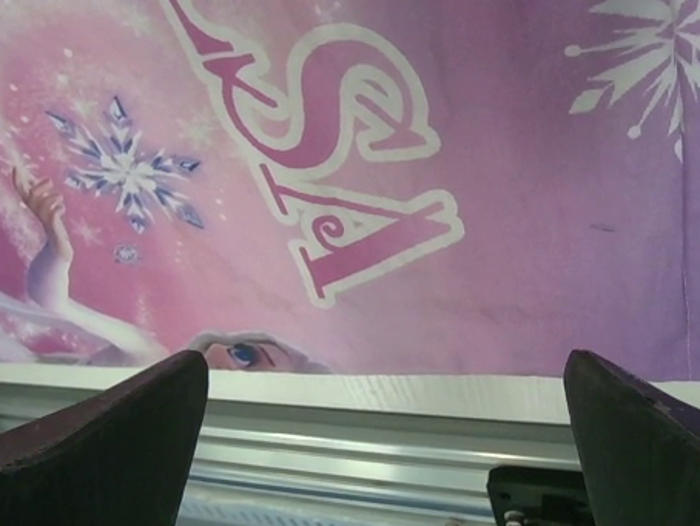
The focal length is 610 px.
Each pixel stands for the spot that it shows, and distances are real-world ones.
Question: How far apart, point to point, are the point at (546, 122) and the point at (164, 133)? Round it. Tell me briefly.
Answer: About 0.14 m.

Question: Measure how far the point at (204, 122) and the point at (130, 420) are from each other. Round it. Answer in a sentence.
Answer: I'd say 0.14 m.

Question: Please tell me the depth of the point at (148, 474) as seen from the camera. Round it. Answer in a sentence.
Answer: It's about 0.12 m away.

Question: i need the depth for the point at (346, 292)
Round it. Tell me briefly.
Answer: 0.27 m, roughly.

